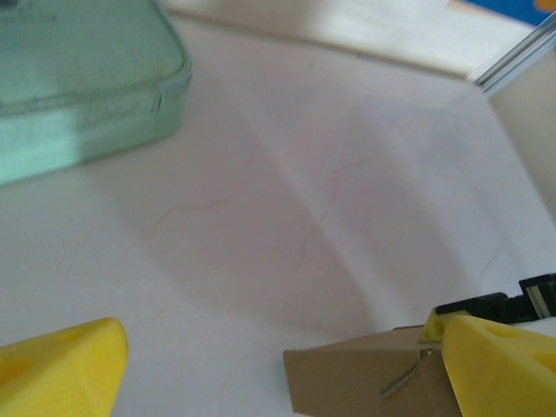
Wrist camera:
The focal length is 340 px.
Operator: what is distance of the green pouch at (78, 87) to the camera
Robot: 11.1 in
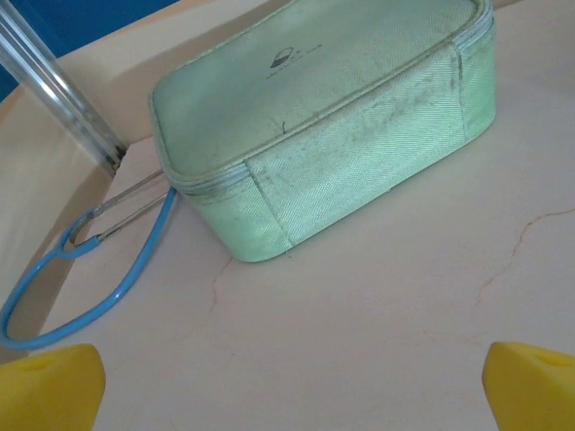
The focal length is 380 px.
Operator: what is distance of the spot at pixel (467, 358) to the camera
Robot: 7.8 in
